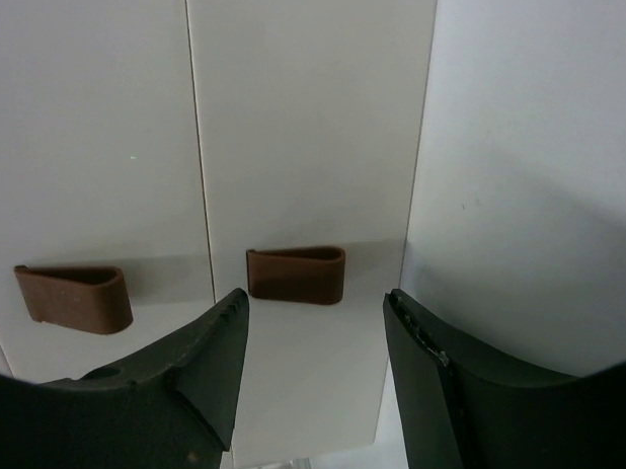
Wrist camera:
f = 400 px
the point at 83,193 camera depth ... 12.7 centimeters.
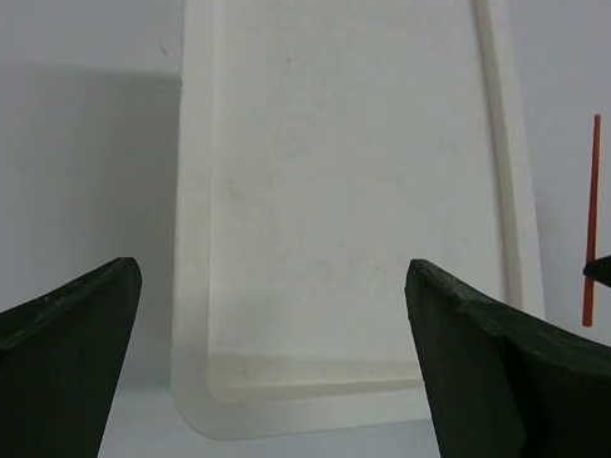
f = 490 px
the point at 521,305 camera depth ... 26.2 centimeters.
